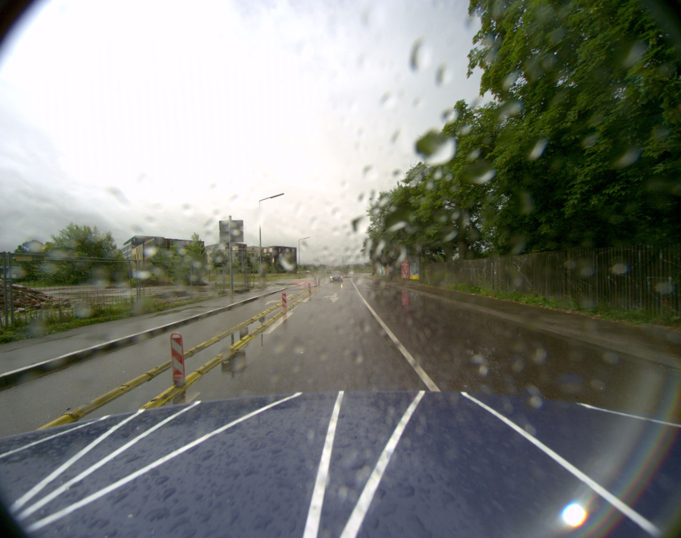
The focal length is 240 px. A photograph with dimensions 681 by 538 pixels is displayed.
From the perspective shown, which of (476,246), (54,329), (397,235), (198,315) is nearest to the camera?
(54,329)

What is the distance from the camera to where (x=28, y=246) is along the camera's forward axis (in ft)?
117

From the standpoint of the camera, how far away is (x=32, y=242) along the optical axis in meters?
35.7

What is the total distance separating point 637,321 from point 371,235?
87.0 feet

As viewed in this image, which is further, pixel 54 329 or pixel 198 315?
pixel 198 315

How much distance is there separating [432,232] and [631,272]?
9.06m

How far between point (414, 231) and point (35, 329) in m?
19.5

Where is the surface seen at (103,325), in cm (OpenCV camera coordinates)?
(-731, 166, 732)

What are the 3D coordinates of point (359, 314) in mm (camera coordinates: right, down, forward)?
(648, 1611, 9064)

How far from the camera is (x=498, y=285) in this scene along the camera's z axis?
37.3 ft

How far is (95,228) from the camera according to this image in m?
34.3

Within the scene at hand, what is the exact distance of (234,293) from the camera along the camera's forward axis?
658 inches

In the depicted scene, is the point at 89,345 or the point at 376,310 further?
the point at 376,310

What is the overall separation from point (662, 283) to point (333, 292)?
14640mm

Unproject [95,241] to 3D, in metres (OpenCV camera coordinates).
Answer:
(-35.29, -4.31, 34.30)

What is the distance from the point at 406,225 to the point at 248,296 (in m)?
13.4

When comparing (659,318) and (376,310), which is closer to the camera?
(659,318)

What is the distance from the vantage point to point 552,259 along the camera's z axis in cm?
881

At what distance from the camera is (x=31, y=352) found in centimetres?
517

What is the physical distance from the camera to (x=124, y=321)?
26.2 ft

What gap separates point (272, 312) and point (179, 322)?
3.17 m

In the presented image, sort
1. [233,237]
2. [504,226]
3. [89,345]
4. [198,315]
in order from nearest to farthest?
[89,345], [504,226], [198,315], [233,237]

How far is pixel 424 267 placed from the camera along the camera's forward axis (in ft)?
73.9
